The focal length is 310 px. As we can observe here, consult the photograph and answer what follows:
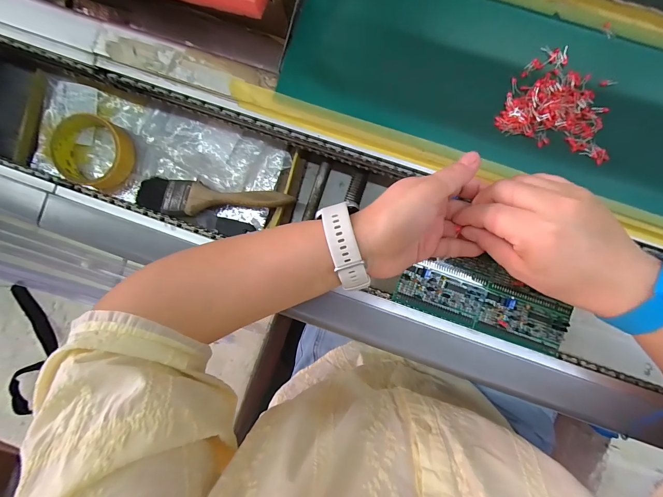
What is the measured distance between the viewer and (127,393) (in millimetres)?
190

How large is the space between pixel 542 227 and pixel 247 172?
32.3 centimetres

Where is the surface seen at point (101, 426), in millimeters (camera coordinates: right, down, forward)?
(-131, 102, 177)

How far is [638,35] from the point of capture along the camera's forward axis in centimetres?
30.1

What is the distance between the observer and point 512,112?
0.959 ft

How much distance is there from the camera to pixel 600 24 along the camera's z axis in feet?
0.977

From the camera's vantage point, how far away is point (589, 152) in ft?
0.960

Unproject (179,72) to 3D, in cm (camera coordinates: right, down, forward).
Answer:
(-15.2, -17.7, 31.3)

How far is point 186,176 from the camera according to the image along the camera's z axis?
0.414 meters

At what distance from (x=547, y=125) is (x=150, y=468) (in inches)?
15.97

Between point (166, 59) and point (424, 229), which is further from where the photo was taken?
point (166, 59)

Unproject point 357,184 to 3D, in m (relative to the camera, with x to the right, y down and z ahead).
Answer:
(0.032, -0.078, 0.379)

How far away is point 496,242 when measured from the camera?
0.762 feet

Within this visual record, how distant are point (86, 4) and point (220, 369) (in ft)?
1.868

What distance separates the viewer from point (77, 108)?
412 millimetres

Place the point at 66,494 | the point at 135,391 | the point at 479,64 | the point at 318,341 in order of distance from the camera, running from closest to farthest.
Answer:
1. the point at 66,494
2. the point at 135,391
3. the point at 479,64
4. the point at 318,341

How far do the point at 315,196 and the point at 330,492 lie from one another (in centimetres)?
28.8

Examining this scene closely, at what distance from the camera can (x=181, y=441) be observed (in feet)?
0.624

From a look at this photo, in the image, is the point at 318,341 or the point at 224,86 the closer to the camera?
the point at 224,86

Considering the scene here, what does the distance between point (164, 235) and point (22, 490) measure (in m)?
0.213

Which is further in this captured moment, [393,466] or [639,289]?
[393,466]

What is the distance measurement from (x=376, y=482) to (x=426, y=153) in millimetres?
271

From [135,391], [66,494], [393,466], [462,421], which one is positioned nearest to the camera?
[66,494]
